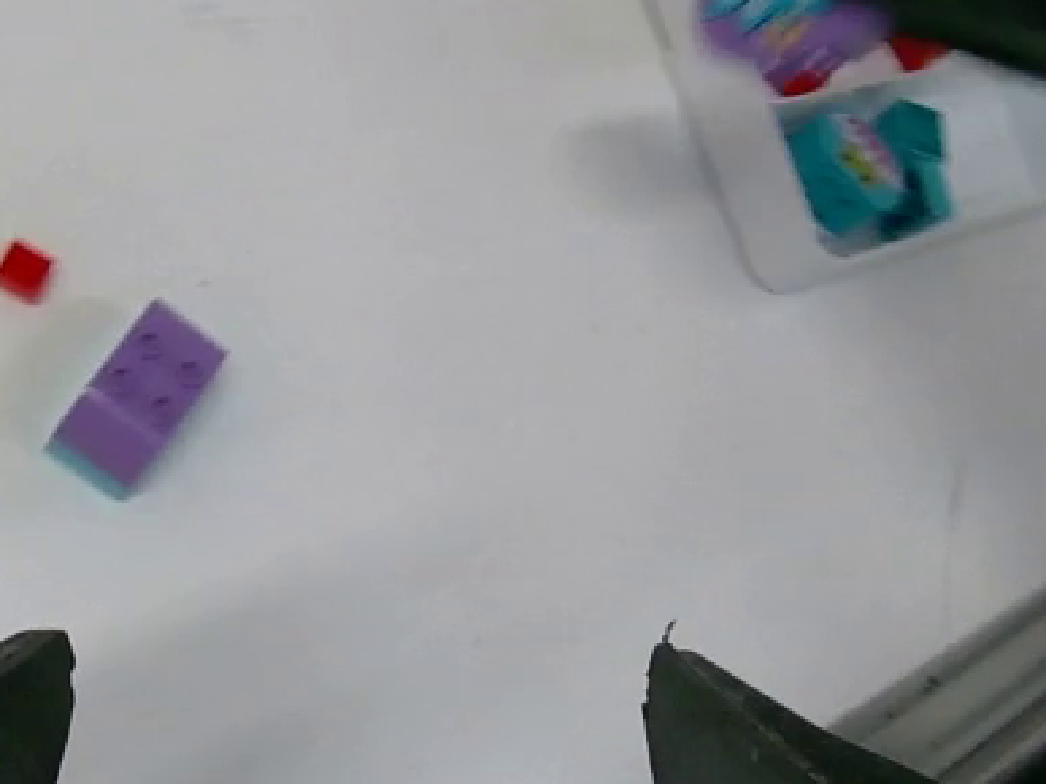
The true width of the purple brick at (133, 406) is 1.2 inches.
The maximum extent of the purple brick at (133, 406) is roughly 2.3 inches.
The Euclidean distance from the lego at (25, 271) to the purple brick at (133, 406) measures 2.7 inches.
